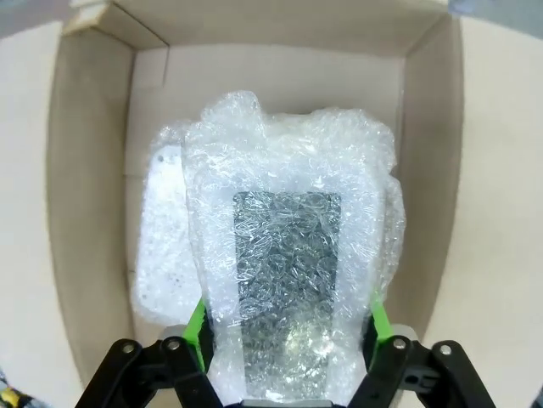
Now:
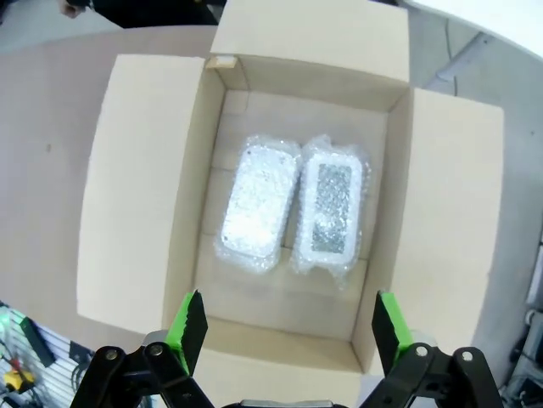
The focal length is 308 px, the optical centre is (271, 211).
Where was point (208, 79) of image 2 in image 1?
[79, 48]
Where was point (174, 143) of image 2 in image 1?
[30, 172]
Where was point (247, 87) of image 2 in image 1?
[162, 42]
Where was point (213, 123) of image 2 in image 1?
[114, 110]
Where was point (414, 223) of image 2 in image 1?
[457, 292]
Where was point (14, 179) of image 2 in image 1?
out of view
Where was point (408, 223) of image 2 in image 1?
[446, 293]
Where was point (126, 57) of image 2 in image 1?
out of view
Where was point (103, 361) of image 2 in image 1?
on the gripper
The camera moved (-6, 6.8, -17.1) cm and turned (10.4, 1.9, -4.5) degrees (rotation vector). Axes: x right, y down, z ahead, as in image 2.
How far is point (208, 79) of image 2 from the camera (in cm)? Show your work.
Match in image 1: (79, 48)
Lens distortion: too large to triangulate
Depth by eye: about 35.8 cm
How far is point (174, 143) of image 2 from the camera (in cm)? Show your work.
Match in image 1: (30, 172)
Lens distortion: too large to triangulate
Depth by eye: about 33.5 cm
